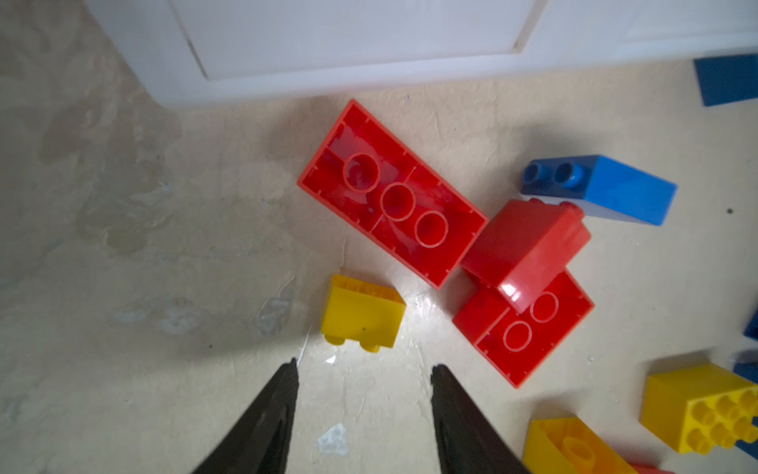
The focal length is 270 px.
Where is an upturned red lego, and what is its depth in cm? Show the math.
Pixel: (392, 194)
Edges: (365, 235), (421, 159)
Span in the image = √((421 − 365)² + (235 − 159)²) = 94 px
Real span ≈ 3.2 cm
Distance = focal length × real span / span in the image = 270 × 3.2 / 94 = 9.2 cm
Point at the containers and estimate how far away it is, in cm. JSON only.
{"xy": [328, 40], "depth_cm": 7.0}
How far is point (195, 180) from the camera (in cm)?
10.5
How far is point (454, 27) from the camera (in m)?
0.073
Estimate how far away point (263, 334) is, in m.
0.119
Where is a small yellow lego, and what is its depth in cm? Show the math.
Pixel: (362, 313)
Edges: (324, 306), (400, 326)
Span in the image = √((400 − 324)² + (326 − 306)²) = 79 px
Real span ≈ 3.2 cm
Distance = focal length × real span / span in the image = 270 × 3.2 / 79 = 10.9 cm
